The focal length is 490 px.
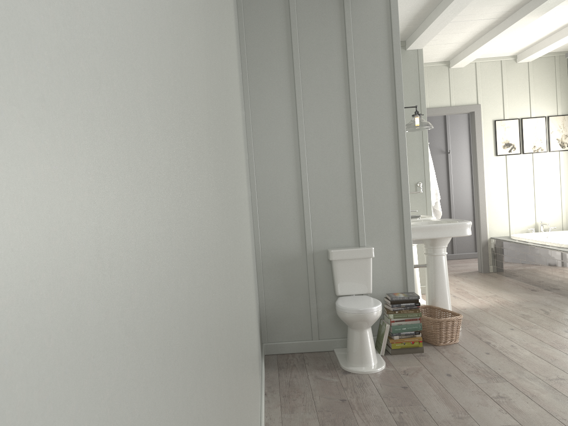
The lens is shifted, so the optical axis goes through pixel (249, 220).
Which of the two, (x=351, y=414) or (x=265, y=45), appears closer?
(x=351, y=414)

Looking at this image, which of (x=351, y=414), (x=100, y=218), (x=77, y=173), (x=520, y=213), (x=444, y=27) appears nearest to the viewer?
(x=77, y=173)

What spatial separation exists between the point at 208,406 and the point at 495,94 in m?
6.74

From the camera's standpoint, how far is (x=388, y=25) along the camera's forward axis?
3615 millimetres

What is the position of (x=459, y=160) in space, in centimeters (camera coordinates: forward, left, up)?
(767, -329, 94)

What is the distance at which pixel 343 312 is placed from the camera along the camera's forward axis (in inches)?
129

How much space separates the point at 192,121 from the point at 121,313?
499 millimetres

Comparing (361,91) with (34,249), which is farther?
(361,91)

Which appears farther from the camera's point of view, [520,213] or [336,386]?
[520,213]

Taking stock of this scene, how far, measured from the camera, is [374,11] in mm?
3613

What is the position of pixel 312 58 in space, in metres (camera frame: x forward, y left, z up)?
(3.64, -0.47, 1.21)

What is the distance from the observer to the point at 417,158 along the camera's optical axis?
17.7 feet

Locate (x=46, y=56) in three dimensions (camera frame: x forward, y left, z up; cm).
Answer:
(26, 11, 9)

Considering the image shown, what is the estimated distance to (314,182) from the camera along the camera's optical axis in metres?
3.69

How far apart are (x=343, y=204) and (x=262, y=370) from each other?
4.45ft

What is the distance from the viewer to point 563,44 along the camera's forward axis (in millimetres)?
5557

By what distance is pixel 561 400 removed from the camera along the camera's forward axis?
2.64 m

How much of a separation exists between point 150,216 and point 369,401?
268 cm

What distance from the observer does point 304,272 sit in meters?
3.72

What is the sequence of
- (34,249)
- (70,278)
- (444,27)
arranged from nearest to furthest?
(34,249)
(70,278)
(444,27)

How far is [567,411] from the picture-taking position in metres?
2.51

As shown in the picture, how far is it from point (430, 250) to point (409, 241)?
483 millimetres

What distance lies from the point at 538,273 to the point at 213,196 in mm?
5415
